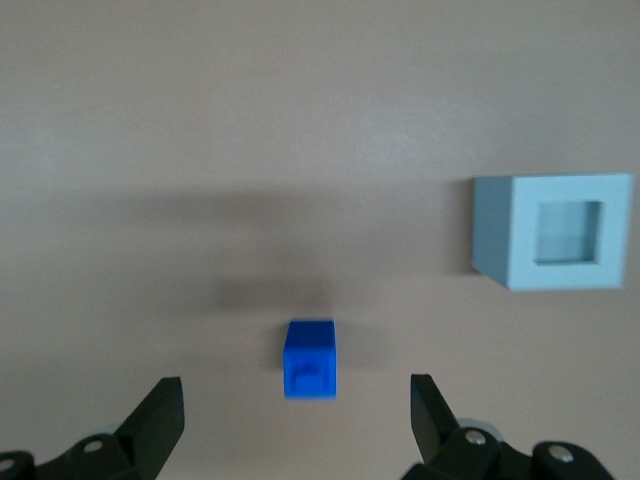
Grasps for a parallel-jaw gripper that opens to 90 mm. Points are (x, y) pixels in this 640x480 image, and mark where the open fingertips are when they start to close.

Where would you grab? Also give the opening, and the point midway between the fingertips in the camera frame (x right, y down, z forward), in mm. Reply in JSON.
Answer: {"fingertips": [[273, 358], [347, 359]], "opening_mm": 64, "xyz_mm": [-12, 102, 333]}

